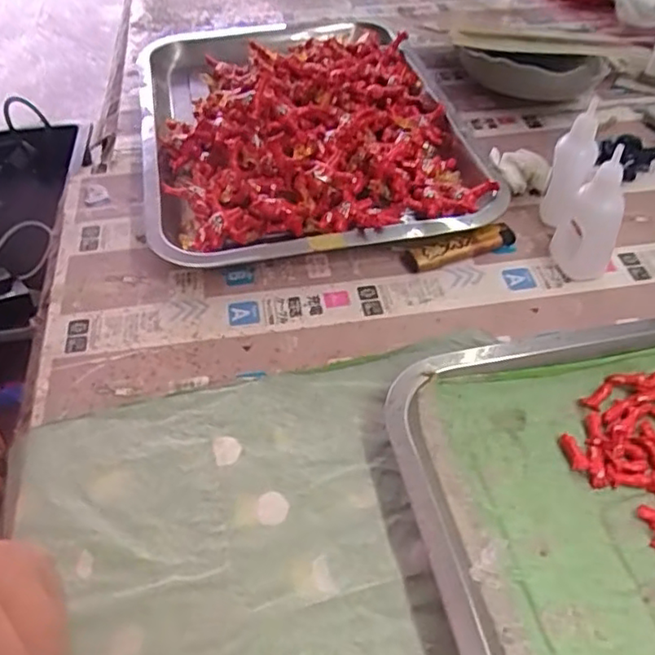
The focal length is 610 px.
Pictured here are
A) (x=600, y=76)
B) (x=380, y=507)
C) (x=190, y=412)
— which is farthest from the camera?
(x=600, y=76)

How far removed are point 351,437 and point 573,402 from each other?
130 mm

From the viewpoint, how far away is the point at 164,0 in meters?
0.776

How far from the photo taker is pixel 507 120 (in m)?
0.551

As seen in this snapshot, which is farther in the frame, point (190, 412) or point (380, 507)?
point (190, 412)

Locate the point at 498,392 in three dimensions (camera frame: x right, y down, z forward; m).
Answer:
(0.098, 0.037, 0.350)

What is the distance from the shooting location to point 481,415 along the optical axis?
1.131 ft

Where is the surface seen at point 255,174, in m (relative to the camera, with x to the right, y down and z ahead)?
(-0.054, -0.113, 0.453)

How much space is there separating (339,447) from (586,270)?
21.5 cm

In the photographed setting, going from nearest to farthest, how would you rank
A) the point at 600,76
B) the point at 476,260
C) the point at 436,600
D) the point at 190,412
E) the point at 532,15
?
1. the point at 436,600
2. the point at 190,412
3. the point at 476,260
4. the point at 600,76
5. the point at 532,15

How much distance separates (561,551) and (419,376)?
11.1cm

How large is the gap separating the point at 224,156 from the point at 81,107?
6.463 feet

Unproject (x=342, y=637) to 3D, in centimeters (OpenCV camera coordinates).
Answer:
(0.7, 13.8, 27.2)

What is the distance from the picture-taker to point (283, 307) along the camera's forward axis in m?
0.407

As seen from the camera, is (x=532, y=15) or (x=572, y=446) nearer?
(x=572, y=446)

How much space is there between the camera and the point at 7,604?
22.2cm

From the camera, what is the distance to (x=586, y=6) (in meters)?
0.691

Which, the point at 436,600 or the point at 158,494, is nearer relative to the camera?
the point at 436,600

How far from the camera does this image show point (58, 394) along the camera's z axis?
360mm

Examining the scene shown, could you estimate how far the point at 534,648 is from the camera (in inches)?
10.49

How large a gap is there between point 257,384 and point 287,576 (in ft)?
0.372

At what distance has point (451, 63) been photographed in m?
0.611

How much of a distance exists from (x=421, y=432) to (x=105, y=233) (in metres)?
0.280
